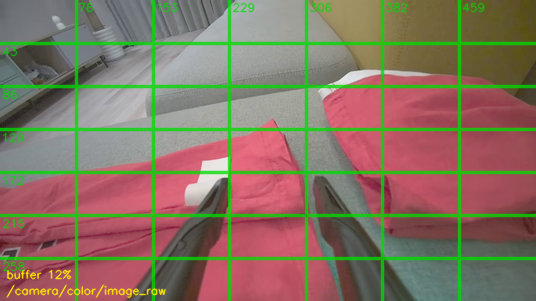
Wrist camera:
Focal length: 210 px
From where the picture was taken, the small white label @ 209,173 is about 170 mm away.
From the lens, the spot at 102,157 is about 246 mm away.
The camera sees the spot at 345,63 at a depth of 460 mm.
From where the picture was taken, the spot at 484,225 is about 108 mm away.
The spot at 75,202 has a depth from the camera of 168 mm.
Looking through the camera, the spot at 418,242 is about 121 mm away.
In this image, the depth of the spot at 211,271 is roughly 123 mm.
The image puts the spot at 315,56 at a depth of 463 mm.
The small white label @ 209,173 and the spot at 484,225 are 180 mm apart.
